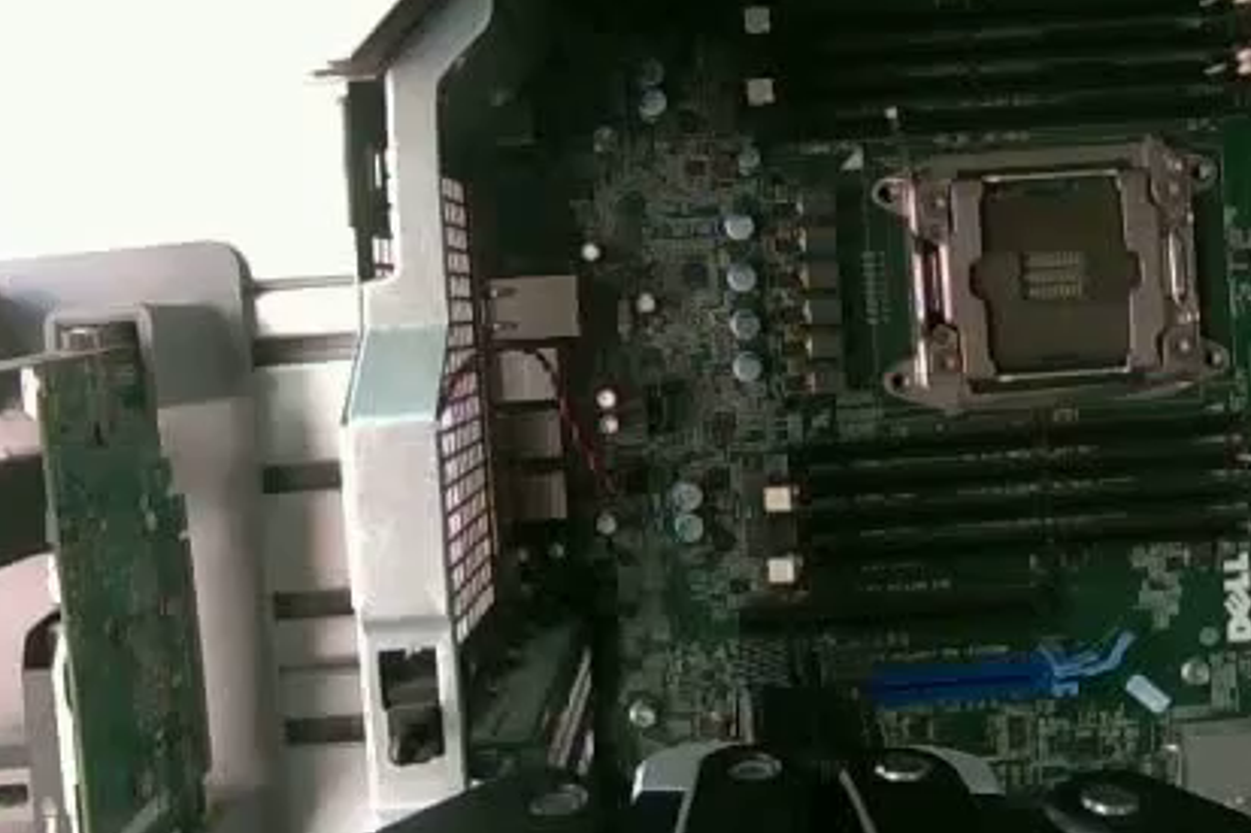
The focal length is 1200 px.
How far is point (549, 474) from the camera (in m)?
0.340
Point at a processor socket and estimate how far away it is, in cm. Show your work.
Pixel: (1052, 252)
Endpoints: (913, 287), (1193, 260)
Apparent size = sqrt((1193 - 913)^2 + (287 - 260)^2) = 281 px
Actual size ≈ 8.4 cm
Depth = focal length * actual size / apparent size = 1200 * 8.4 / 281 = 35.9 cm
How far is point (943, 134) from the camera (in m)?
0.355
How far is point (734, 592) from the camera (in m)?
0.354
